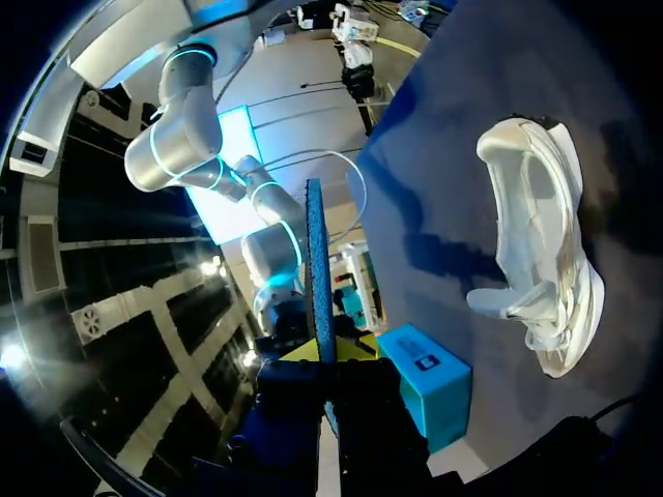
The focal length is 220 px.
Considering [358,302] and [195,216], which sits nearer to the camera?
[358,302]

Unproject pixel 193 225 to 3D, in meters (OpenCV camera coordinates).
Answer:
(-3.471, -0.725, 4.767)

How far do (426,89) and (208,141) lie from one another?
0.388m

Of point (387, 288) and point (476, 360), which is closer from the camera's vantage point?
point (476, 360)

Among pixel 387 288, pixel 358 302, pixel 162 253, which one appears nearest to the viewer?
pixel 387 288

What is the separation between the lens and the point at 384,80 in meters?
1.485

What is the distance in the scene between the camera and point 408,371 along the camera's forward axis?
0.469 metres

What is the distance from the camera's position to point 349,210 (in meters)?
2.220

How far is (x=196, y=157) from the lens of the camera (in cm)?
28.4

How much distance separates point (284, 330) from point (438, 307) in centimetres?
41.6

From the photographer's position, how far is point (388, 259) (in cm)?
79.5

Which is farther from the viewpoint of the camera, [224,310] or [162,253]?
[224,310]

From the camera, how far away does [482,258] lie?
0.309 m

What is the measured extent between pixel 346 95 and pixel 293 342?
8.304 ft

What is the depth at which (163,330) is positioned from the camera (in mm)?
3111

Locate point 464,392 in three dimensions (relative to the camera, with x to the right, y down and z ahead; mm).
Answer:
(325, 336, 374)

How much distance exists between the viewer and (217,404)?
12.115ft

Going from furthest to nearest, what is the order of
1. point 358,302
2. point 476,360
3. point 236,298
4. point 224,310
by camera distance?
point 236,298, point 224,310, point 358,302, point 476,360

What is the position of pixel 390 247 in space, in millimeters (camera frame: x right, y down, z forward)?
(210, -20, 744)

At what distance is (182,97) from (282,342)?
0.421m

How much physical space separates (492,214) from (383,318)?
182.6 cm

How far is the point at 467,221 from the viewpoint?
1.065 feet

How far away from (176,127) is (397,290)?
0.809 metres
